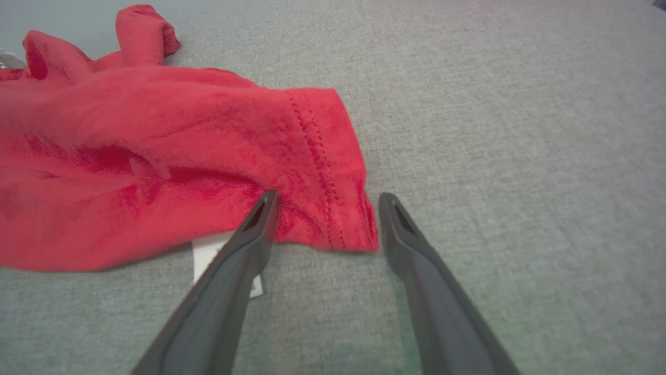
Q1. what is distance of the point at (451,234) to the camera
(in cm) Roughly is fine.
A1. 10 cm

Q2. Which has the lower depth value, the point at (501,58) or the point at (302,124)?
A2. the point at (302,124)

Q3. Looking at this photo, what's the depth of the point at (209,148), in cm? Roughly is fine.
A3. 10 cm

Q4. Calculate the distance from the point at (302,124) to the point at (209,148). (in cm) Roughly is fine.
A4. 4 cm

